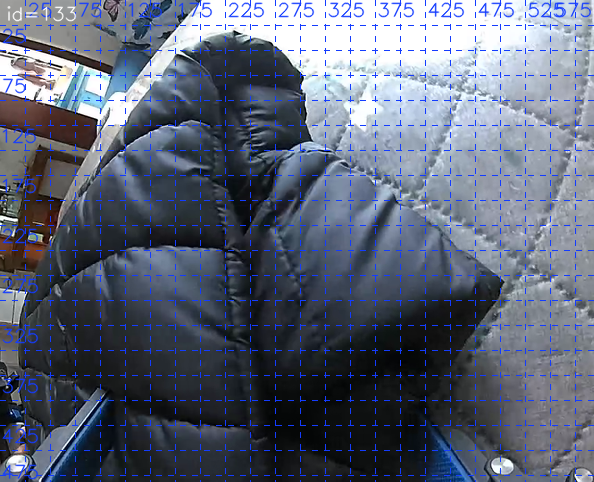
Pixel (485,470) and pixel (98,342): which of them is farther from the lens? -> pixel (98,342)
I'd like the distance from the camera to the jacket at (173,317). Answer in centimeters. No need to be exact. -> 9 cm
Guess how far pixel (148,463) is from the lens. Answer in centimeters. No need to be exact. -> 8 cm
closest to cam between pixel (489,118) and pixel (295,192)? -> pixel (295,192)
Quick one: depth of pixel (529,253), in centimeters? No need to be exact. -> 11 cm
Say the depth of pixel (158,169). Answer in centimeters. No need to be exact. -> 10 cm
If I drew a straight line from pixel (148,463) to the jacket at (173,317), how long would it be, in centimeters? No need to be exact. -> 5 cm
